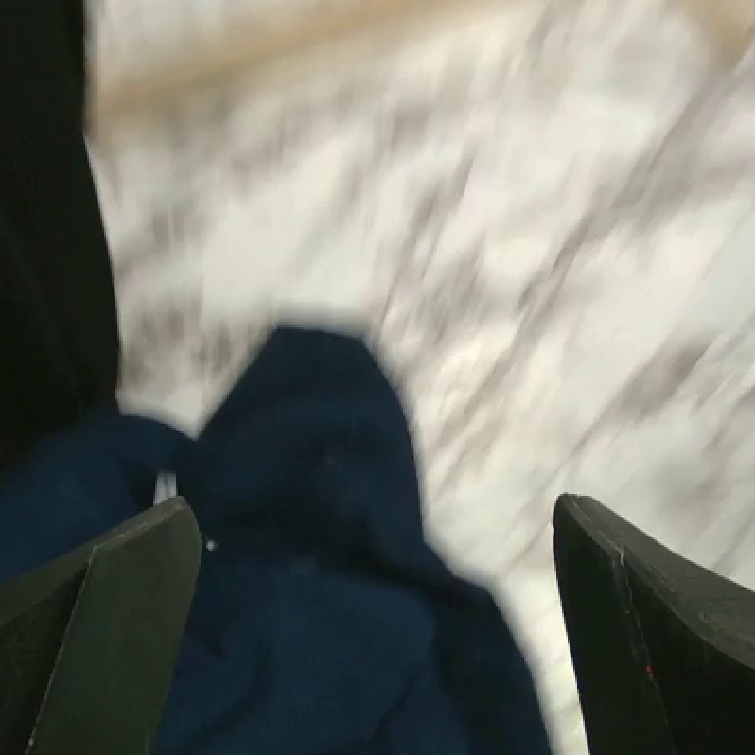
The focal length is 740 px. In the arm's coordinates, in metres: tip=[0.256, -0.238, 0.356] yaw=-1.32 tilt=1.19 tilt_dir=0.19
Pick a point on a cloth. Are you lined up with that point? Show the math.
Cloth: pixel (354, 719)
Spot straight below the gripper: (331, 595)
Error right in the image ≈ 0.011 m
Error up in the image ≈ -0.055 m
Image right, in the arm's axes = (cos(yaw), sin(yaw)) = (cos(-1.32), sin(-1.32)) = (0.248, -0.969)
Image up, in the arm's axes = (-sin(yaw), cos(yaw)) = (0.969, 0.248)
Move = error right · image right + error up · image up = 0.011 · (0.248, -0.969) + (-0.055) · (0.969, 0.248) = (-0.051, -0.024) m
Target = tip + move = (0.256, -0.238) + (-0.051, -0.024) = (0.205, -0.262) m
Distance to move = √((-0.051)² + (-0.024)²) = 0.056 m
Lined up (within 0.02 m)? 0.056 ≥ 0.02, so no
